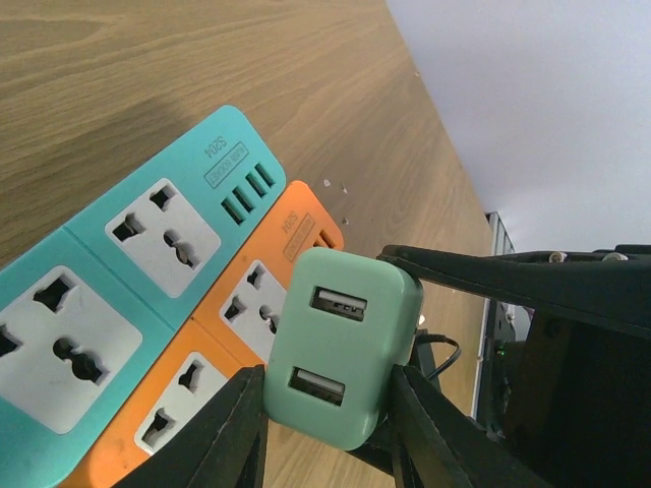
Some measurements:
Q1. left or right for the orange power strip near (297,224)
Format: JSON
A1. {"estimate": "left"}

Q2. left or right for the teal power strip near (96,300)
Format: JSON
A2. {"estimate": "left"}

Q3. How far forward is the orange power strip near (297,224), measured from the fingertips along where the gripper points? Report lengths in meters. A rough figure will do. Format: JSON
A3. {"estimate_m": 0.12}

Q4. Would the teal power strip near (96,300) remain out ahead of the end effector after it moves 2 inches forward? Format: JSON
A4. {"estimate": false}

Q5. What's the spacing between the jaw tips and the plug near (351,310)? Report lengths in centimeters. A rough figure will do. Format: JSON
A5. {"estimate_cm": 2}

